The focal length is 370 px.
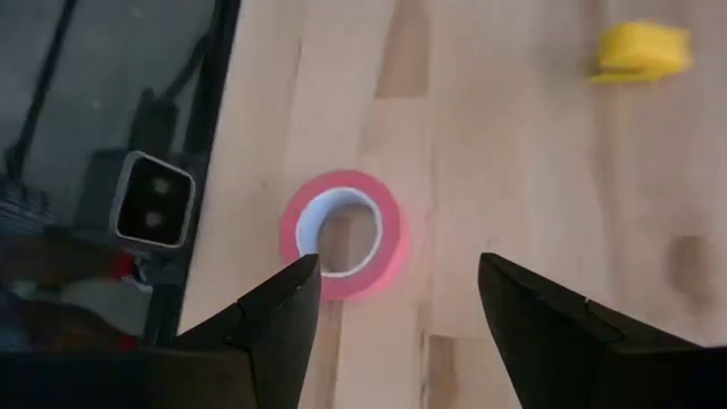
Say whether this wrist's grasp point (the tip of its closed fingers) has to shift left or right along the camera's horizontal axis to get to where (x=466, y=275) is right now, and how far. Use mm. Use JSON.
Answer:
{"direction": "right", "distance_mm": 37}

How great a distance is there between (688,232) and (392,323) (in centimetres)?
14.1

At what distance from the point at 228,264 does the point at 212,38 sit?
159mm

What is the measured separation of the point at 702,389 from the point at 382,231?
131 mm

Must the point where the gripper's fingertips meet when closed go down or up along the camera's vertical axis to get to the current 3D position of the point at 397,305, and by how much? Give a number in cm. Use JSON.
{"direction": "down", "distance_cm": 3.1}

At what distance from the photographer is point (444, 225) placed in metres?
0.188

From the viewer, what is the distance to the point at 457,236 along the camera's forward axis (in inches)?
7.28

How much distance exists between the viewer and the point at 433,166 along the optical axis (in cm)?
19.7

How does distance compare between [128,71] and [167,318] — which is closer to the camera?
[167,318]

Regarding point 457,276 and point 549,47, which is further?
point 549,47

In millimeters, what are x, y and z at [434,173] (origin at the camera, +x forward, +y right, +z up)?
(196, 35, 17)

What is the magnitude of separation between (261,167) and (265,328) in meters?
0.169

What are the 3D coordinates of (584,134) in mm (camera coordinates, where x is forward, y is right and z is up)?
(185, 109, 36)

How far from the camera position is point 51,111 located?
0.271 metres

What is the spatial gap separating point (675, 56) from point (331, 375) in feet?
0.730

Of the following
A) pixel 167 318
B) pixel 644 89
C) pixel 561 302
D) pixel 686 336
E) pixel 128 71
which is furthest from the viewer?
pixel 128 71

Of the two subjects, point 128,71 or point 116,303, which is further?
point 128,71

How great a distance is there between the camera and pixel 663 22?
191 millimetres

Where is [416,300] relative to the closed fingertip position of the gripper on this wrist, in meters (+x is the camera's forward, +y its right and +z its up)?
(0.072, 0.012, -0.029)

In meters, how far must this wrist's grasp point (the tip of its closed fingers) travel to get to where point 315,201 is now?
0.084

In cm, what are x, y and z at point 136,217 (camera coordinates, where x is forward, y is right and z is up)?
(18.1, -11.6, -0.6)

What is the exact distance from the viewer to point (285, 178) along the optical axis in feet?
0.704

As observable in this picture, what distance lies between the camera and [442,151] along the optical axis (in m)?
0.198

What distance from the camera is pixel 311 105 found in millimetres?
224

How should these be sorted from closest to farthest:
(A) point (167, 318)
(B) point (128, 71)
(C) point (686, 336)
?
(C) point (686, 336) < (A) point (167, 318) < (B) point (128, 71)

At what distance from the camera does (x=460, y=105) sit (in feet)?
0.667
